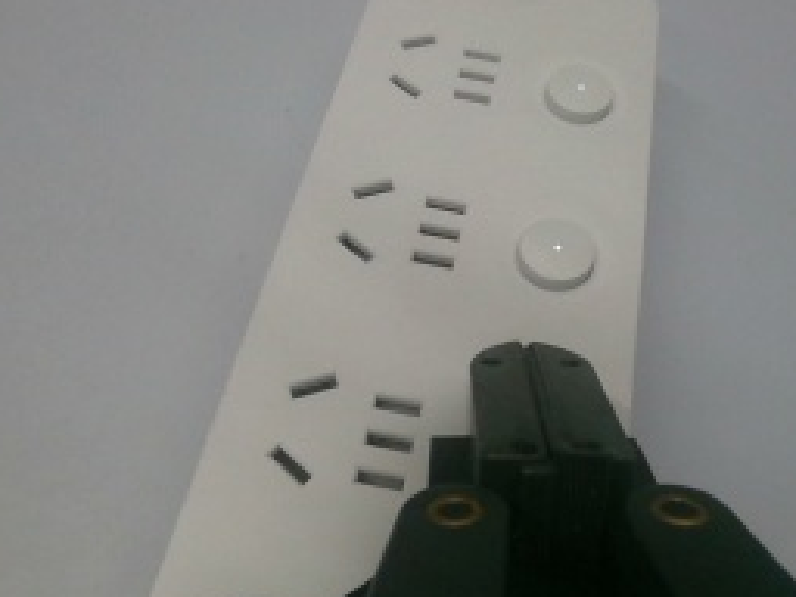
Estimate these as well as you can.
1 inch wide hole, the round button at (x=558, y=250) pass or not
yes
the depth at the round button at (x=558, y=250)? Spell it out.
five inches
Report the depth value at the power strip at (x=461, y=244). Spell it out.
five inches
